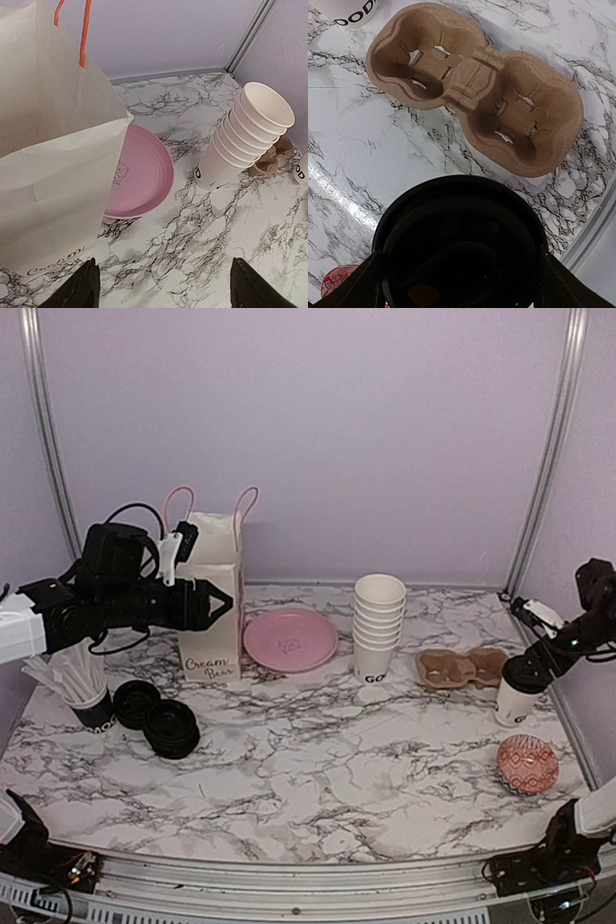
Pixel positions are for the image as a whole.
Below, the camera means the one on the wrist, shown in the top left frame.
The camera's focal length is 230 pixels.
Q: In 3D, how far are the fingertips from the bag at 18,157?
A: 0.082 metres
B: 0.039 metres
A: A: 0.082 metres
